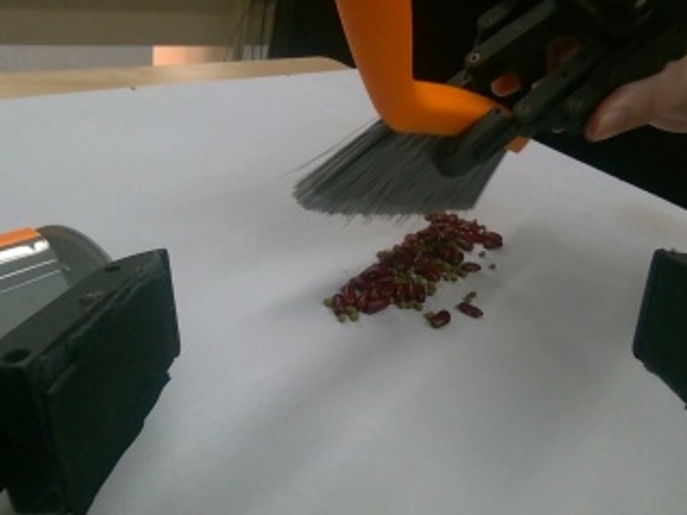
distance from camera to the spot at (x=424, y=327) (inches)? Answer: 10.3 inches
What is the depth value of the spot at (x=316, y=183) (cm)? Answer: 22.2 centimetres
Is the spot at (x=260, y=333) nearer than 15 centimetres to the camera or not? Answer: no
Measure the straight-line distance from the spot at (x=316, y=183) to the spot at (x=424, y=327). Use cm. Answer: 10.2 centimetres
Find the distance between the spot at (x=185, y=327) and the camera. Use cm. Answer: 22.1 centimetres
